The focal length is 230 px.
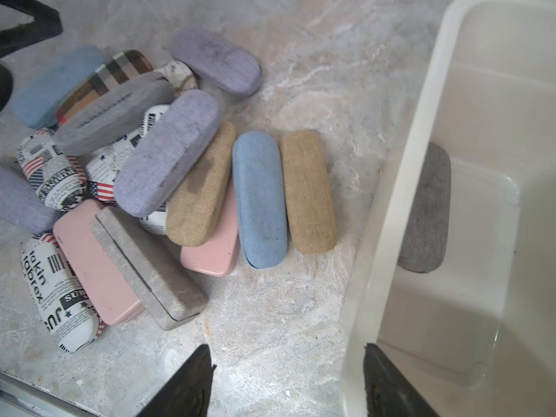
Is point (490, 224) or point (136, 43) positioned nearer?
point (490, 224)

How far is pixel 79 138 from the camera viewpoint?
306mm

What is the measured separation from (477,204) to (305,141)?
0.815 ft

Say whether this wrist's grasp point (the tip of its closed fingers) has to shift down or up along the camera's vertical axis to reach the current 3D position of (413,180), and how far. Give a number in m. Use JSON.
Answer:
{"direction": "up", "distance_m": 0.072}

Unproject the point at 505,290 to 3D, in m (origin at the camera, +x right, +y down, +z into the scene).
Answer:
(0.287, 0.097, 0.281)

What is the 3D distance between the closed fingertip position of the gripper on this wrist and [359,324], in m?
0.06

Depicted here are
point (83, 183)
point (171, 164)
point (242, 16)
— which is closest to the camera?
point (171, 164)

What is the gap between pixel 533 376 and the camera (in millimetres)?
213

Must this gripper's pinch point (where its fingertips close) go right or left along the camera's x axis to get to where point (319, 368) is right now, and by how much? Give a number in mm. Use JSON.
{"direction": "right", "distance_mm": 49}

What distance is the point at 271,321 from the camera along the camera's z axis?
0.30 meters

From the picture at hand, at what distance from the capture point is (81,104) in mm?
377

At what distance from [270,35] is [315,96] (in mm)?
138

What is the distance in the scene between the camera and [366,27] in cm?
40.6

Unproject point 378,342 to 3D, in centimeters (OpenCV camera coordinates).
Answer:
(12.6, 15.7, 28.2)

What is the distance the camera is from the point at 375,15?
41.0 centimetres

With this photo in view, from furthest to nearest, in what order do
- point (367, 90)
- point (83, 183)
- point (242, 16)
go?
point (242, 16) → point (367, 90) → point (83, 183)

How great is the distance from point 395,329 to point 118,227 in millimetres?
360

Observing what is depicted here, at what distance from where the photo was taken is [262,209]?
0.30 m

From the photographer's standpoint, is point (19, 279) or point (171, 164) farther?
point (19, 279)

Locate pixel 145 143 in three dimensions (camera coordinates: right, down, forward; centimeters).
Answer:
(-15.3, -6.9, 28.0)

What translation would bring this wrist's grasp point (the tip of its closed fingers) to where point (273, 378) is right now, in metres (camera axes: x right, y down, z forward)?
(-0.009, 0.145, 0.192)

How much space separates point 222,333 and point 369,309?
0.23 m

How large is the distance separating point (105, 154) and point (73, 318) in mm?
207

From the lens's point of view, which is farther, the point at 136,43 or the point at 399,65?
the point at 136,43

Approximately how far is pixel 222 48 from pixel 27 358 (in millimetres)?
499

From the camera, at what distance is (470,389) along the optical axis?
0.26 metres

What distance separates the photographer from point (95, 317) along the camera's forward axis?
0.986 feet
